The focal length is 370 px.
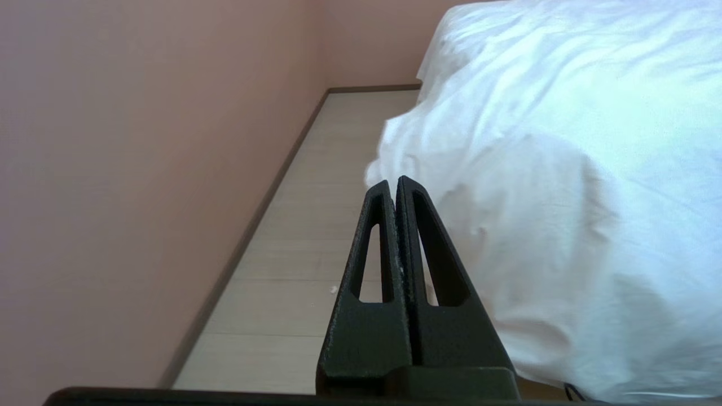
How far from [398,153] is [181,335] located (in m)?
0.705

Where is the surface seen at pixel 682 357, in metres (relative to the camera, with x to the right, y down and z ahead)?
(0.419, 0.196, 0.485)

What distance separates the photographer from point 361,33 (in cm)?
259.5

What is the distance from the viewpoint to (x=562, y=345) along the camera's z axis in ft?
1.634

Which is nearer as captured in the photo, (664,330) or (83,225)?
(664,330)

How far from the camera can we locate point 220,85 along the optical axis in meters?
1.121

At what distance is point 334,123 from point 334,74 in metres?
0.697

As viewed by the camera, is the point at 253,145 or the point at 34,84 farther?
the point at 253,145

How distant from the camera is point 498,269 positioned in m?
0.553

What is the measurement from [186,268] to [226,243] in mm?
220

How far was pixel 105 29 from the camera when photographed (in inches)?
26.81

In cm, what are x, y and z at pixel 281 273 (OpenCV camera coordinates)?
(-25.6, 20.2, 114.5)

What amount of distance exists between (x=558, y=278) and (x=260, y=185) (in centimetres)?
116.2

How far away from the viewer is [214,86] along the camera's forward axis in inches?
42.90

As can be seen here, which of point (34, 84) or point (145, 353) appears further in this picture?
point (145, 353)

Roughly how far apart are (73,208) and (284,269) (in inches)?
24.81

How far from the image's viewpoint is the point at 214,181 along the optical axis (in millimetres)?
1072

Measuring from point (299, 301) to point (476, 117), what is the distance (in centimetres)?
71.4

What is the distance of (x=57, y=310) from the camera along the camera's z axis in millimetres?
576

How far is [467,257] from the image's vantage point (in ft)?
1.889

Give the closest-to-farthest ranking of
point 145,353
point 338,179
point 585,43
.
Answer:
point 585,43 → point 145,353 → point 338,179

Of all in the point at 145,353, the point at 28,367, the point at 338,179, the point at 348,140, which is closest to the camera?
the point at 28,367

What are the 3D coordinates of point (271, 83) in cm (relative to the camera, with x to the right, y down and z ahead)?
(-39.6, -53.2, 155.9)
